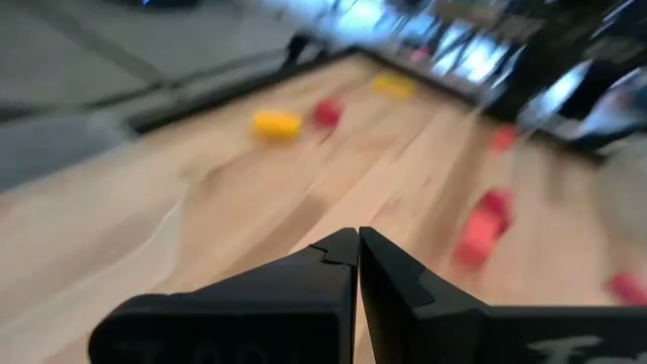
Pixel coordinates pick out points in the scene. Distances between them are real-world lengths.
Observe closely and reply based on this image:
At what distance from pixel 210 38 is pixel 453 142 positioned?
2671 millimetres

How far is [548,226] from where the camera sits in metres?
0.45

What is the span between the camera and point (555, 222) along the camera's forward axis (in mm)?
457

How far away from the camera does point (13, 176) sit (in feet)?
0.97

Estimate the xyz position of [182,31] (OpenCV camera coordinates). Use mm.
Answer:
(-1179, -1252, 2655)

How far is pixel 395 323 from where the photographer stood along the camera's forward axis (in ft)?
0.21

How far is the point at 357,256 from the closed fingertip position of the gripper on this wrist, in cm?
2.6

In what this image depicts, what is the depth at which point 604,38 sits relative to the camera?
1.477 ft

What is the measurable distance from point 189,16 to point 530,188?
3.25 m

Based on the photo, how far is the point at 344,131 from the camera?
50.4 cm

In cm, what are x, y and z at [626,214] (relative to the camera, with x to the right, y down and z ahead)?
(43.8, 4.4, 47.4)

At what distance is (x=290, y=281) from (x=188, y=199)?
0.985ft

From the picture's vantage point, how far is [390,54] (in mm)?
789

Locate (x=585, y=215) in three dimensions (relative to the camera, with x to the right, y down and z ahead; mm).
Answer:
(391, 46, 489)

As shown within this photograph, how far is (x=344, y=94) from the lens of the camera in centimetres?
59.9

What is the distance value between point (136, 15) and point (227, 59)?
0.96 meters

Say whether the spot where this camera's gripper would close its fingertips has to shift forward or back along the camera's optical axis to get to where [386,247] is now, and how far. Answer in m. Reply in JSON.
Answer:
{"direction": "back", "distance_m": 0.021}

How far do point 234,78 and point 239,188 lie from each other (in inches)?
83.63

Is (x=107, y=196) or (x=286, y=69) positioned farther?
(x=286, y=69)

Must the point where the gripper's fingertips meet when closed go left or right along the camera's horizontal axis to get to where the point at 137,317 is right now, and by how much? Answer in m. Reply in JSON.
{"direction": "left", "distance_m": 0.031}

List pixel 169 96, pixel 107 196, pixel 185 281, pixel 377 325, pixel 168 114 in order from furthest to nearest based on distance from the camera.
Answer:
pixel 169 96
pixel 168 114
pixel 107 196
pixel 185 281
pixel 377 325

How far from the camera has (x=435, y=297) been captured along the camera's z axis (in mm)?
61

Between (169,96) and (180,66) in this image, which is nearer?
(169,96)

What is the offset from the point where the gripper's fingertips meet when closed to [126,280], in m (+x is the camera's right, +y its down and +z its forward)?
(-0.168, 0.056, 0.147)

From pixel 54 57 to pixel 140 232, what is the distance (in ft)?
7.80

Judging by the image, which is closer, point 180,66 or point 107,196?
point 107,196

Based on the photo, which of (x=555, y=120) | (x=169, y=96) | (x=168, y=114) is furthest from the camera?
(x=169, y=96)
